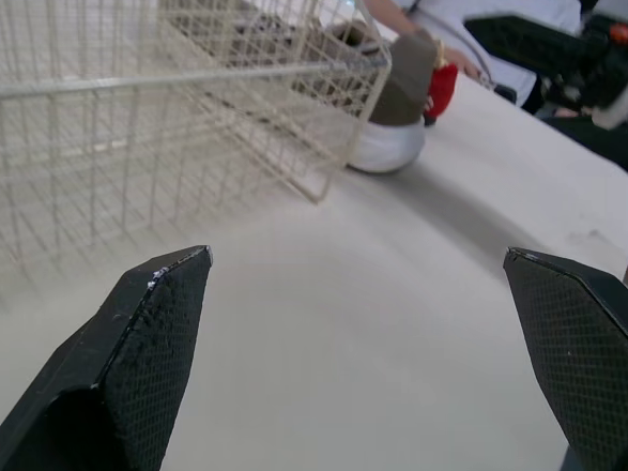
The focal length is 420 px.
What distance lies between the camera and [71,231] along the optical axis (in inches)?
8.49

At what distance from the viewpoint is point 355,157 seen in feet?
1.132

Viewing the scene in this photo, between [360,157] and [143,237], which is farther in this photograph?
[360,157]

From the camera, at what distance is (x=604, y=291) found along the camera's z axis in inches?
2.77

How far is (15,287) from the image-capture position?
0.187 meters

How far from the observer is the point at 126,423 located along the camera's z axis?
6.2 centimetres

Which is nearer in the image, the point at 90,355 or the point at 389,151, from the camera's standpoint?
the point at 90,355

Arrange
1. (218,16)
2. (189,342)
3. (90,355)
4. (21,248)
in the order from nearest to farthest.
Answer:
1. (90,355)
2. (189,342)
3. (21,248)
4. (218,16)

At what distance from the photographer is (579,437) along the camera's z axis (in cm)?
7.4

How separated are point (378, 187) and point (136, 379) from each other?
29.8 cm

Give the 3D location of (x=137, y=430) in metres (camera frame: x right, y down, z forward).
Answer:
(-0.027, 0.030, 0.065)

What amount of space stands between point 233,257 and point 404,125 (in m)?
0.185

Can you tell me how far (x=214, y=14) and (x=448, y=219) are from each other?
0.814ft

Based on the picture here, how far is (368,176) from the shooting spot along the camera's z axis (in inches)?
13.88

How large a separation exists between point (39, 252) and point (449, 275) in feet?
0.802

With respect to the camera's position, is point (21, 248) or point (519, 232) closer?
point (21, 248)

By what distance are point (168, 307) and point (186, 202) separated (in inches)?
7.63

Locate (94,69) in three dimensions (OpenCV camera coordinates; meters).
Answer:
(-0.170, -0.129, 0.325)

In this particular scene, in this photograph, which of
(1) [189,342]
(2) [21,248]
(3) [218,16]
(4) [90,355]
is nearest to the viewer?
(4) [90,355]

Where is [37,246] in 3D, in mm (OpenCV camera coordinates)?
(-133, 5, 204)

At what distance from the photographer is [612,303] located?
0.067m

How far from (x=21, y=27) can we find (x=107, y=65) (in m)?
0.073

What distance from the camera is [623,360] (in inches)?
2.45
